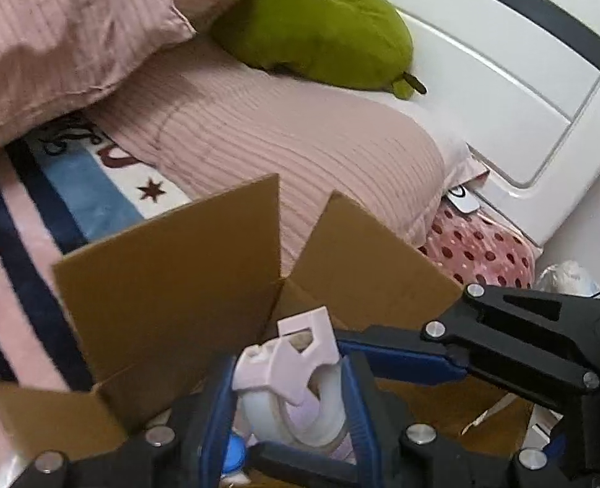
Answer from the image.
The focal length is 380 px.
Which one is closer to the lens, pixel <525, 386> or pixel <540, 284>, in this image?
pixel <525, 386>

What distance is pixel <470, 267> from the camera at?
489 millimeters

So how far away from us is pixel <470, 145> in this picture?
608 millimeters

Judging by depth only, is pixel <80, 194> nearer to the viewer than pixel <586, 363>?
no

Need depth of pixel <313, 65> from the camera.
551 millimeters

